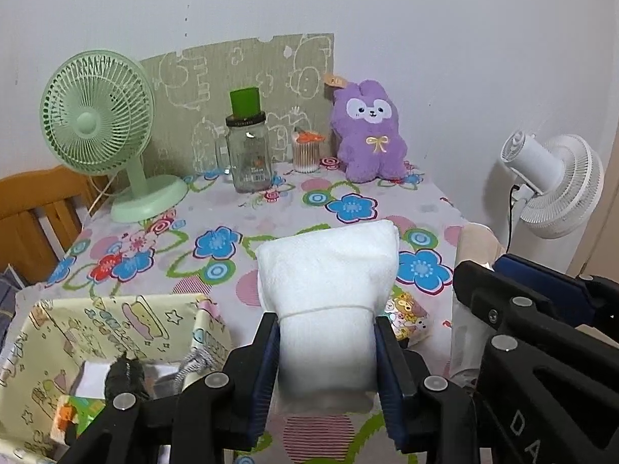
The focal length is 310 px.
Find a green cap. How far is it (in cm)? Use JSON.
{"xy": [246, 103], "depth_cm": 48.6}
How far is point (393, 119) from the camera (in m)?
0.576
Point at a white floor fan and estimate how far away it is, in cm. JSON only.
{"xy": [558, 186], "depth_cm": 59.0}
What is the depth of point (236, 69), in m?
0.558
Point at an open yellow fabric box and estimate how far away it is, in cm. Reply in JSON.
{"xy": [116, 319], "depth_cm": 22.1}
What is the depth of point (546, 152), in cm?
58.6
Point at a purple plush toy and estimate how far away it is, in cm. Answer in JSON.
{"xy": [368, 131], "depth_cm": 55.7}
